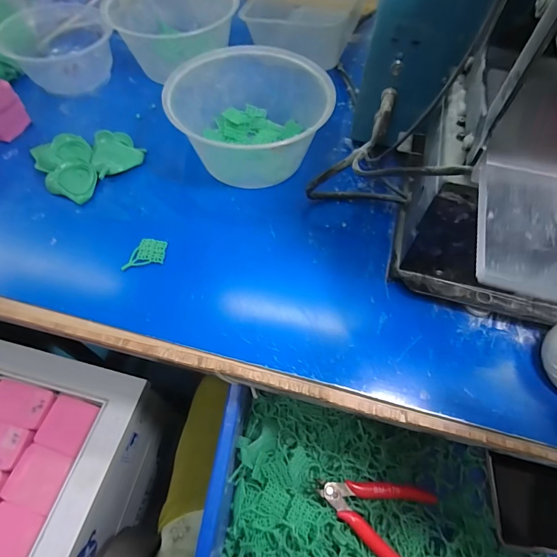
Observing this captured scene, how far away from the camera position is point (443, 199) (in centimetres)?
24.0

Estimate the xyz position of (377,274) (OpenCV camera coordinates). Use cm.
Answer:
(9.3, -0.4, 33.6)

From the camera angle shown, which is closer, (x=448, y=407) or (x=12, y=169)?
(x=448, y=407)

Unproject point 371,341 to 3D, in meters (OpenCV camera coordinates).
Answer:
(0.079, 0.053, 0.302)

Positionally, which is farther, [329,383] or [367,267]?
[367,267]

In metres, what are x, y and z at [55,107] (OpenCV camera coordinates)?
(-0.289, -0.222, 0.464)

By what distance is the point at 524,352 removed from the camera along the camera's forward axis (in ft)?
0.98

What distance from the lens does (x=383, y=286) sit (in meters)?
0.33

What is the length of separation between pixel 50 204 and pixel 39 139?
4.47 inches

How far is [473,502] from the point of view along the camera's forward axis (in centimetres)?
36.5

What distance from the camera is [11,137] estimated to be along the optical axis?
42.2 centimetres

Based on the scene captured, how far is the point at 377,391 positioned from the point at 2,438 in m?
0.43

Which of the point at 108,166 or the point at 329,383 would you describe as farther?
the point at 108,166

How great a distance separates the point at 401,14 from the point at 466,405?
0.33m

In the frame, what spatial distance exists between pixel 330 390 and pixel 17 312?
277 mm

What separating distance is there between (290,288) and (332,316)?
0.05m

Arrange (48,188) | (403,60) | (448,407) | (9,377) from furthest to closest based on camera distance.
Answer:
1. (9,377)
2. (48,188)
3. (403,60)
4. (448,407)

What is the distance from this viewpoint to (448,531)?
34.7 centimetres

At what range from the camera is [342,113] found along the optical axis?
0.46 metres

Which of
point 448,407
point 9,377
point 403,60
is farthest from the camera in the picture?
point 9,377

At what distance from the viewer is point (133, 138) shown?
42.6cm

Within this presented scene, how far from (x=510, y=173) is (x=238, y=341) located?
0.22 m

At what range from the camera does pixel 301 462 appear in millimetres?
369
